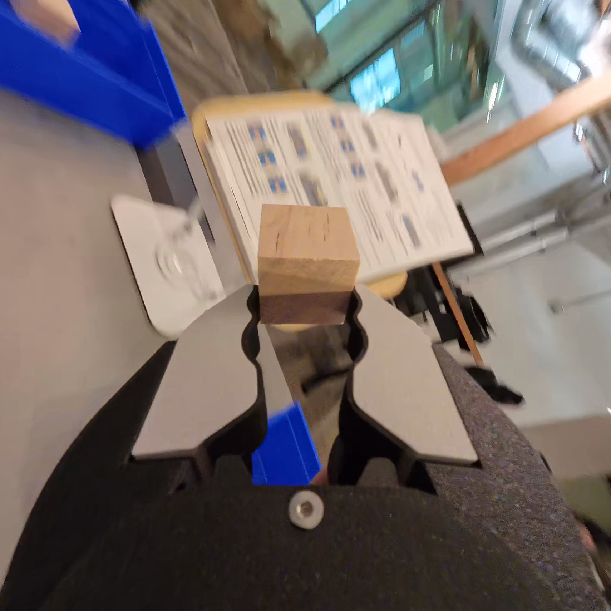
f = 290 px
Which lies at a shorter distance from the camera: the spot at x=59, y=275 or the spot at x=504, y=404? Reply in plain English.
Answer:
The spot at x=59, y=275 is closer.
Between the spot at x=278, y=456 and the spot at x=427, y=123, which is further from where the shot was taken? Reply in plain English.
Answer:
I think the spot at x=427, y=123.
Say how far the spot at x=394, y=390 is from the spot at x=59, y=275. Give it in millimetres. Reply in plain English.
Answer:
Estimated: 402 mm.
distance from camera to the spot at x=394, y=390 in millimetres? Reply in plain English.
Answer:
About 75 mm from the camera.
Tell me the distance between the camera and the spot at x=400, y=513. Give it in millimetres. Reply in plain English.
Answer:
The camera is 48 mm from the spot at x=400, y=513.
